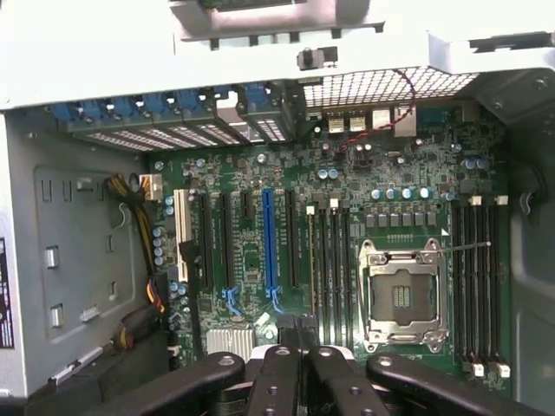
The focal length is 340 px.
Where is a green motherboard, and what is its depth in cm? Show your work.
Pixel: (286, 220)
Edges: (161, 256), (508, 249)
Span in pixels = √((508 - 161)² + (256 - 249)²) = 347 px
True span ≈ 31.4 cm
Depth = focal length × true span / span in pixels = 340 × 31.4 / 347 = 30.8 cm
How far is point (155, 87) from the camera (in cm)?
17.0
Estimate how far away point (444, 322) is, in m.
0.30
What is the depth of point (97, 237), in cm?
26.1
